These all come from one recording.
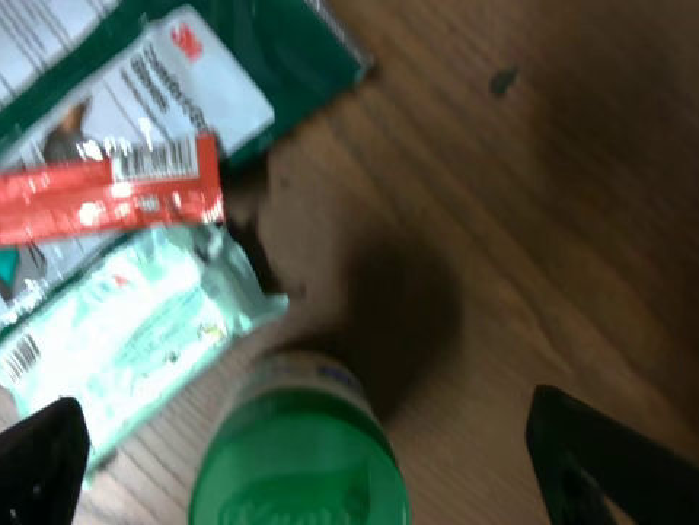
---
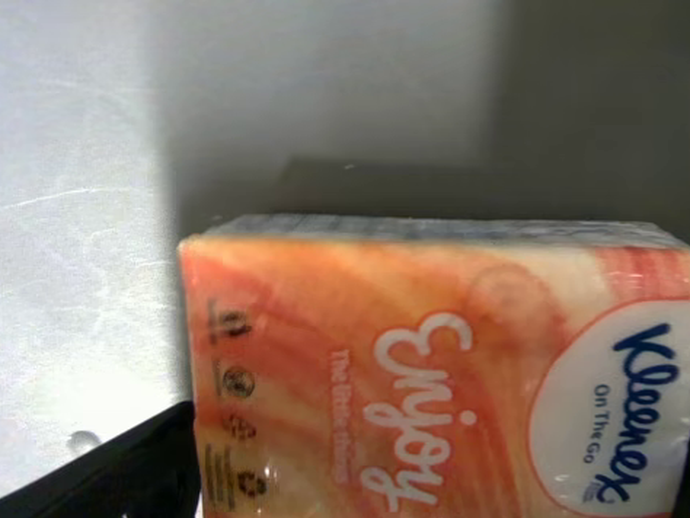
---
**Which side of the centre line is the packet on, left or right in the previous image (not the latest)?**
Left

